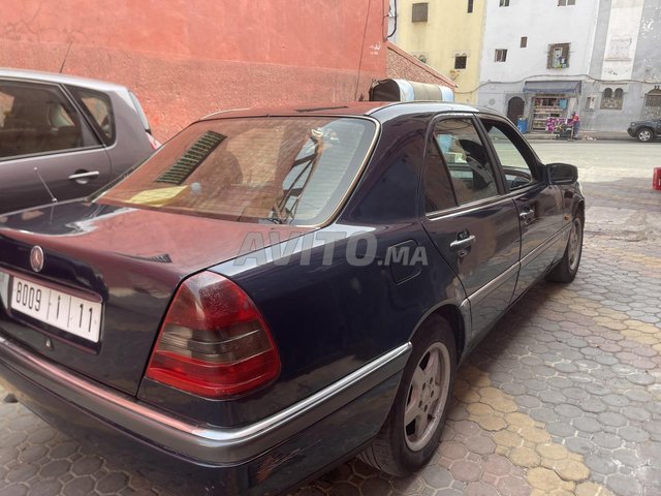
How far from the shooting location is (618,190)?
31.6ft

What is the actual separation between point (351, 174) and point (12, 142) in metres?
2.75

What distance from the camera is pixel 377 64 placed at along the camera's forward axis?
1153 cm

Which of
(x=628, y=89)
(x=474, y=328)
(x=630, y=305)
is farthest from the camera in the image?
(x=628, y=89)

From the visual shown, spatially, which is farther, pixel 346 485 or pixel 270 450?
pixel 346 485

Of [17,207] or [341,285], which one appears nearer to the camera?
[341,285]

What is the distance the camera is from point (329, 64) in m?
10.1

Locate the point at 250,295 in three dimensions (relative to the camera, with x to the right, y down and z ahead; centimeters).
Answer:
(-22, 13, 135)

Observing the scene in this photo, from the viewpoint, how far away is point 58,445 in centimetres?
231

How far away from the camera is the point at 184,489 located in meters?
1.38

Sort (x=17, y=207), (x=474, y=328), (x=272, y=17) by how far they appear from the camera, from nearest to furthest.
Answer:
(x=474, y=328) → (x=17, y=207) → (x=272, y=17)

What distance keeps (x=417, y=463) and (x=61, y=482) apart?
153 cm

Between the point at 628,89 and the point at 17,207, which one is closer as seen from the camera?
the point at 17,207

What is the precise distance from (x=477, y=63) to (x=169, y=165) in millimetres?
36935

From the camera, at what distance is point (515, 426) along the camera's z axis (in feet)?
8.01

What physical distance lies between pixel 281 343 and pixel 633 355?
2.73 metres

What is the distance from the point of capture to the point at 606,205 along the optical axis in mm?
8156

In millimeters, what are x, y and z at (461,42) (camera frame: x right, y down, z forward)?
(9380, -14719, 34875)

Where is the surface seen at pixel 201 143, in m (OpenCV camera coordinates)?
(-0.64, -0.52, 2.41)

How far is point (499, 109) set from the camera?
3544 centimetres

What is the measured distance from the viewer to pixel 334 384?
1549mm

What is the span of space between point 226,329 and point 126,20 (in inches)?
269

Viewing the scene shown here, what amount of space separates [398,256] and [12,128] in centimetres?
301
